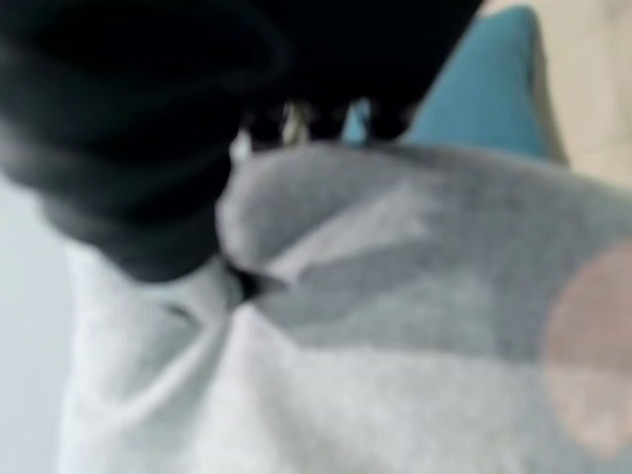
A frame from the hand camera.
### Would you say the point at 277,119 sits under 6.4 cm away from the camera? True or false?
false

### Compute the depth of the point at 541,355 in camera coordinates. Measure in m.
0.078 m

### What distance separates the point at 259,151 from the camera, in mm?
111 mm

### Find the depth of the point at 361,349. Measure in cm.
8.7 cm

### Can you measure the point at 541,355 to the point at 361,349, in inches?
1.7 in

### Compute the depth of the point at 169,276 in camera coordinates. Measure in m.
0.075 m

